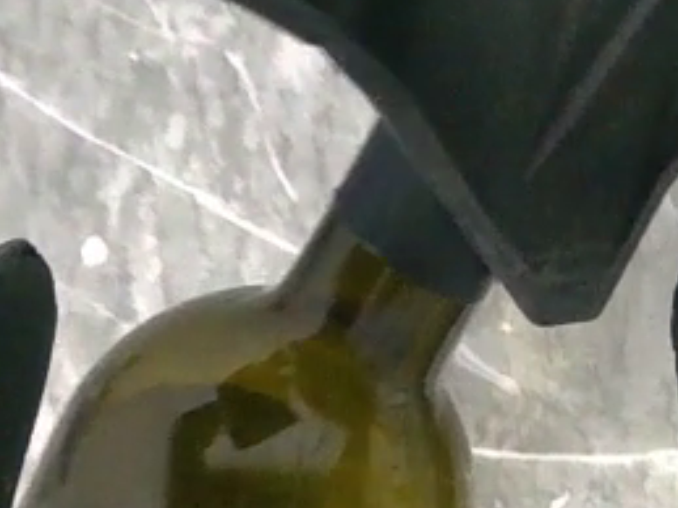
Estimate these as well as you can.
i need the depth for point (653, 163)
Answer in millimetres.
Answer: In camera coordinates, point (653, 163) has a depth of 145 millimetres.
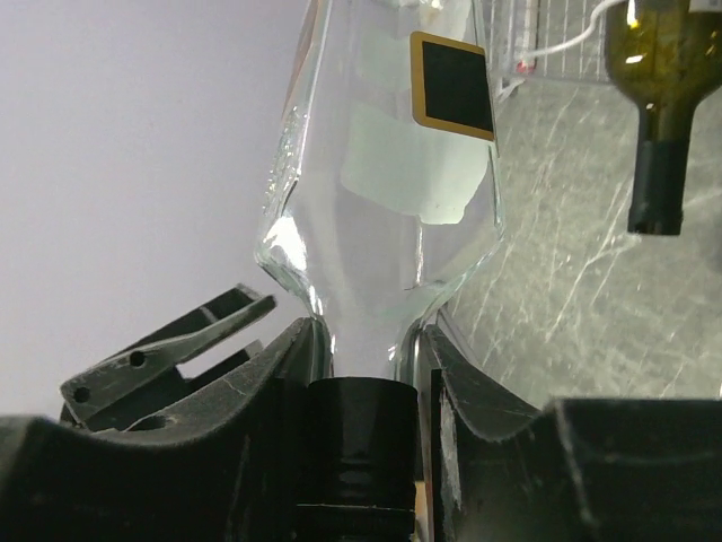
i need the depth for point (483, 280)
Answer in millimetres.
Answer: In camera coordinates, point (483, 280) has a depth of 665 millimetres.
